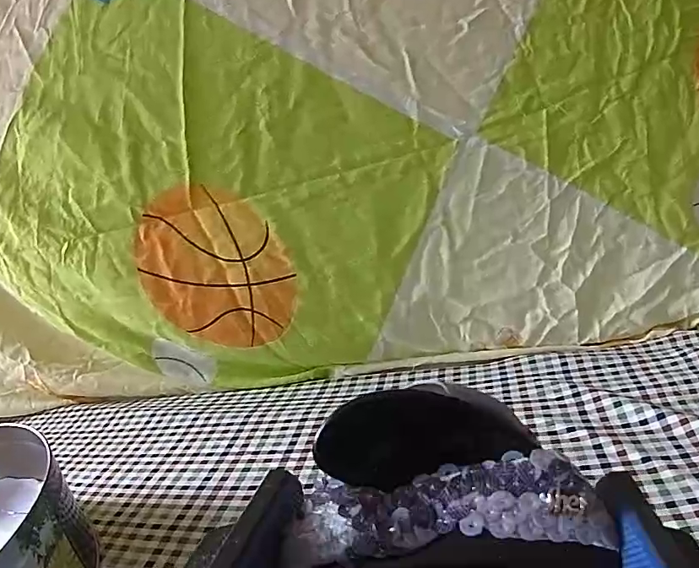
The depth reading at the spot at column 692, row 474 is 243 millimeters.
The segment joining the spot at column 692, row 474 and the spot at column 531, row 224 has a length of 260 millimeters.
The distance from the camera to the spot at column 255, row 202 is 453 millimeters.
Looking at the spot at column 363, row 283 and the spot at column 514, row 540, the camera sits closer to the spot at column 514, row 540.
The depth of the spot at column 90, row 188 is 459 millimeters.
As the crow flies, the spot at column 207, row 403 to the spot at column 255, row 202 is 200 millimeters.
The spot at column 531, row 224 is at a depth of 439 millimeters.
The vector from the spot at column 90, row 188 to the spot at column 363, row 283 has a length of 285 millimeters.
